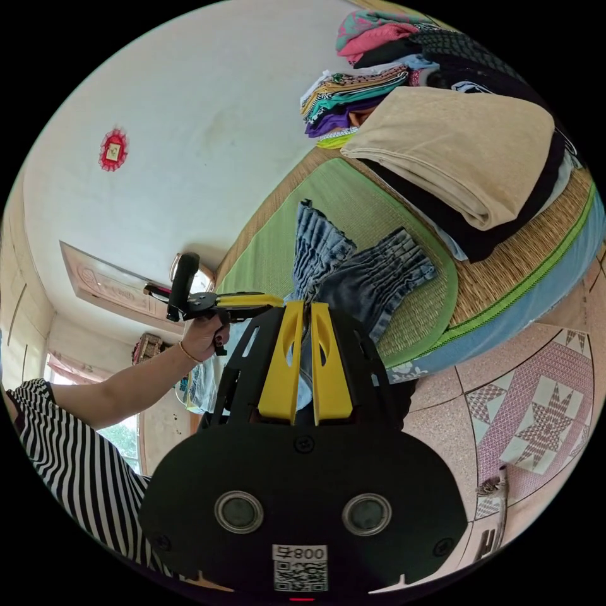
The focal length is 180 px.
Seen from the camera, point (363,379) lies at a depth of 0.070 metres.
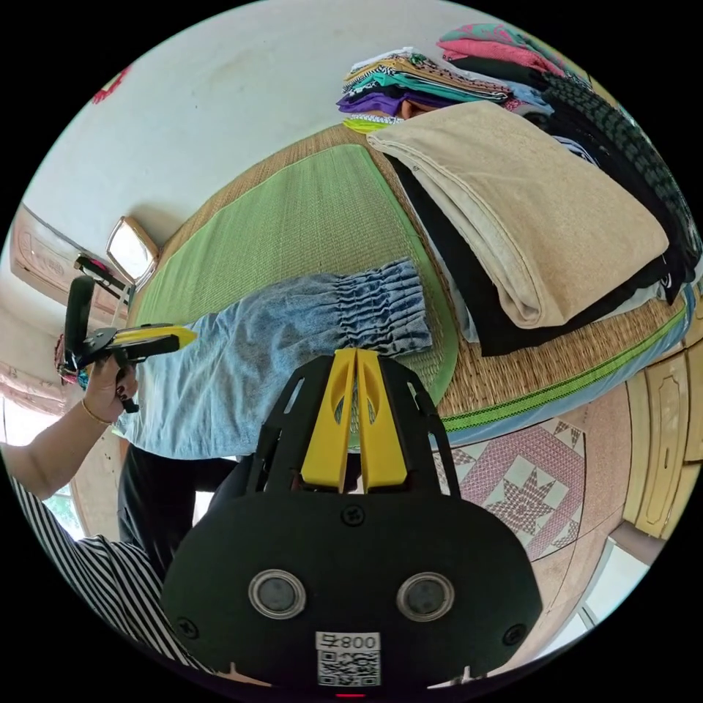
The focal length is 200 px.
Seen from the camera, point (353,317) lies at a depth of 0.218 metres.
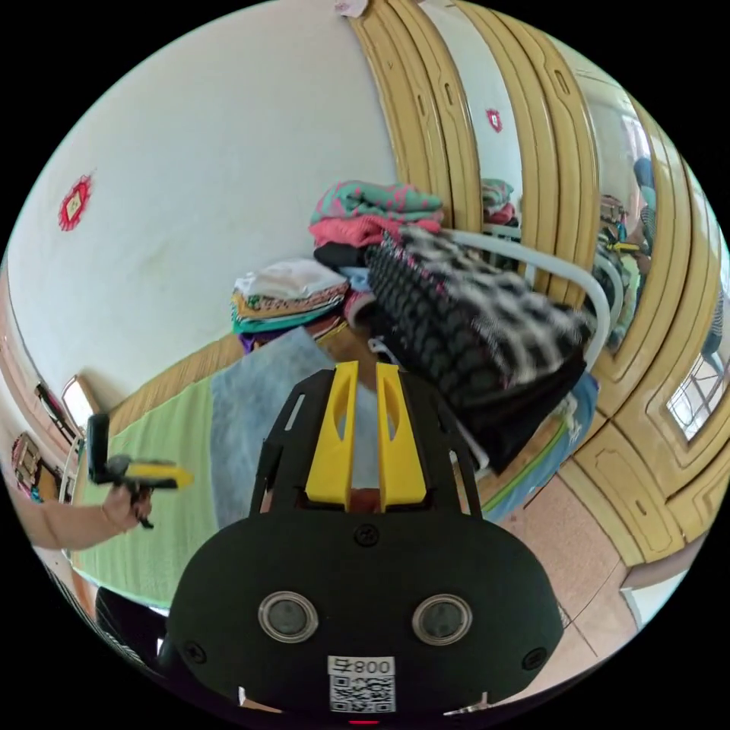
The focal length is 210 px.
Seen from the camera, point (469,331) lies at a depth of 0.219 metres.
